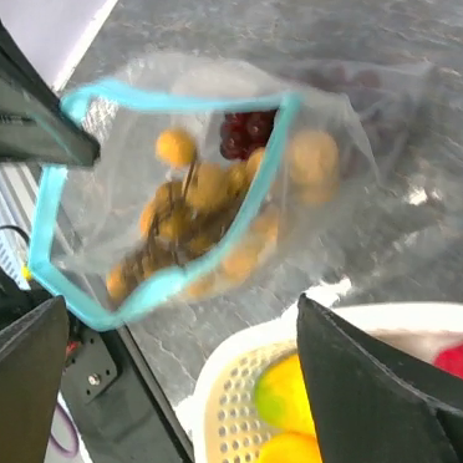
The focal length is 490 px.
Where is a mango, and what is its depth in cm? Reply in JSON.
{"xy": [280, 391], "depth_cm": 34.0}
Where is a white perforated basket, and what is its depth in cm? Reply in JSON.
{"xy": [228, 431], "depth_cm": 35.9}
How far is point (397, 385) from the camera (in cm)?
8.1
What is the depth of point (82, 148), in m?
0.249
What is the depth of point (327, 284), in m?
0.385
